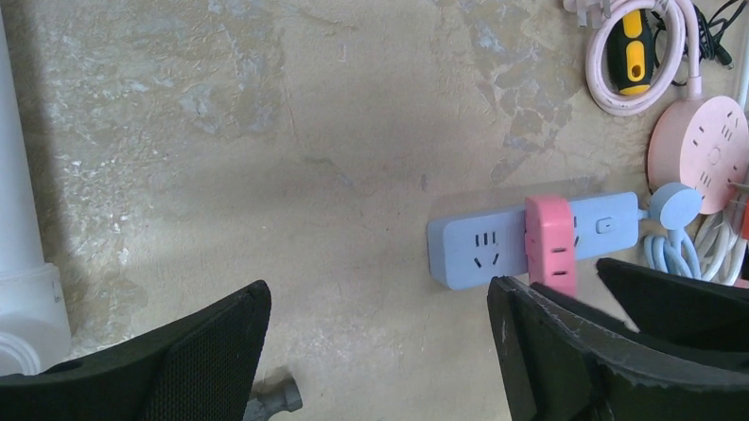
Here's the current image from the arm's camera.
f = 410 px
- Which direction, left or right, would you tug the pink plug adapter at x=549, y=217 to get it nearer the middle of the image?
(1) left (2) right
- 1
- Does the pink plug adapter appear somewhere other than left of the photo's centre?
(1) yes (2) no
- 1
